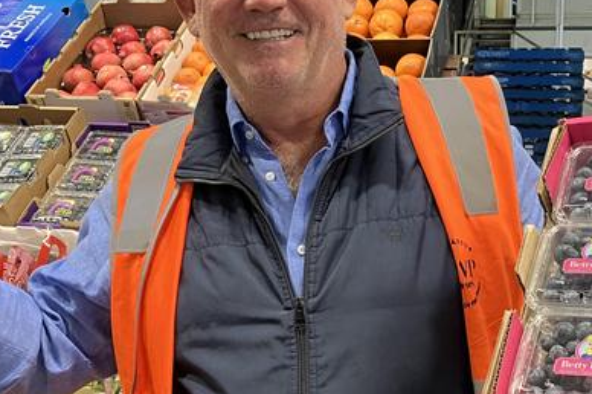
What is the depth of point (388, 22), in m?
3.289
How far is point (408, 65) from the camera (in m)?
3.027
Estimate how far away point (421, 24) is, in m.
3.246
